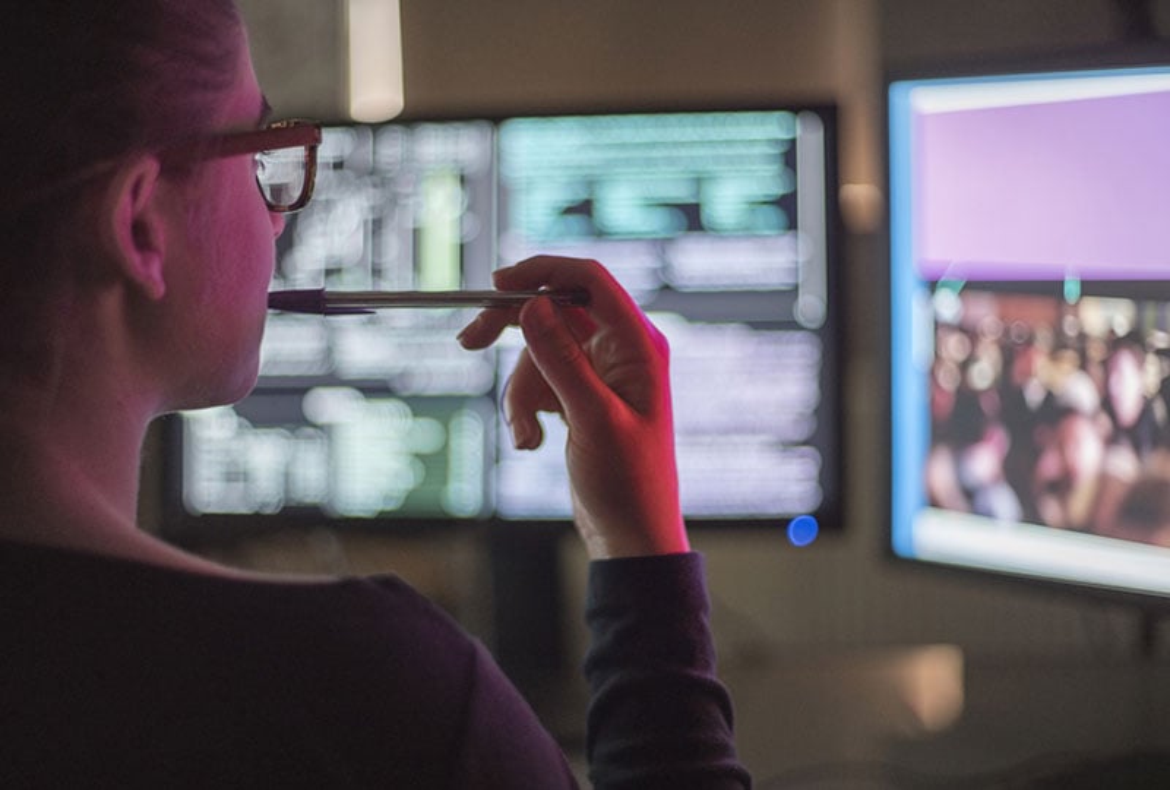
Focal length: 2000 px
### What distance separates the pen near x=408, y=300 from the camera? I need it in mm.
It's roughly 992 mm from the lens.

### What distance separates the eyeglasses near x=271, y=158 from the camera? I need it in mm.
It's roughly 927 mm from the lens.

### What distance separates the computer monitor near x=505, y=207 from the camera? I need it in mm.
It's roughly 1461 mm from the lens.

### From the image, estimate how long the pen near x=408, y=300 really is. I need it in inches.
It's about 6.2 in long.

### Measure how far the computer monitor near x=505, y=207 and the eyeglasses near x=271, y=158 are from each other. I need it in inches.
Estimated: 21.3 in.

